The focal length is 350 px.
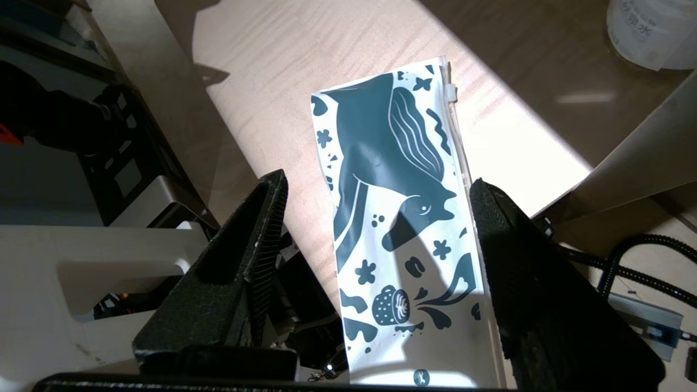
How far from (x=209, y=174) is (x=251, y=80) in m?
1.25

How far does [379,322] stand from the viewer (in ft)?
0.71

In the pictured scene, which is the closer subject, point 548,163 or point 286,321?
point 548,163

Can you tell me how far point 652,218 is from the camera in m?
0.78

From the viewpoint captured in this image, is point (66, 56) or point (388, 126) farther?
point (66, 56)

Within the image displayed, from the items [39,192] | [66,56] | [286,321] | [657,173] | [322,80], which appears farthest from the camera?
[66,56]

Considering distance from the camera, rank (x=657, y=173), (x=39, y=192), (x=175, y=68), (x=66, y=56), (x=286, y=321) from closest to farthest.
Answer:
(x=657, y=173) → (x=286, y=321) → (x=39, y=192) → (x=66, y=56) → (x=175, y=68)

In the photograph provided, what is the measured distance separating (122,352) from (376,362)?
23.4 cm

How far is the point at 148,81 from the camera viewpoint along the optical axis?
175.3 centimetres

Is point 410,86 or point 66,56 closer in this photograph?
point 410,86

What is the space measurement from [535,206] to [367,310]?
123 millimetres

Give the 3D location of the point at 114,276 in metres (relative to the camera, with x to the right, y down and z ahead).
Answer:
(-0.258, 0.091, 0.379)

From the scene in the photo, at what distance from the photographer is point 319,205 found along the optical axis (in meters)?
0.29

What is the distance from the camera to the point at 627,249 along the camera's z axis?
2.615ft

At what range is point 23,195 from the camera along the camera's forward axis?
87.5cm

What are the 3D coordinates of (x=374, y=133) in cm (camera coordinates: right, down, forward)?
(1.6, -4.1, 23.8)

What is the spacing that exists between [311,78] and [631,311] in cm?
87.2

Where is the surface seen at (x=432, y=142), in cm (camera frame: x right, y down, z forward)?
(5.4, -3.4, 23.4)

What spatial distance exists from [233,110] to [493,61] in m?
0.24

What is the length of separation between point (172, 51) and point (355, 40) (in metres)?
1.72

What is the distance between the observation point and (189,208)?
516mm

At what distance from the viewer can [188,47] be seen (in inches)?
15.43

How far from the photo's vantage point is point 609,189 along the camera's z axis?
0.14m
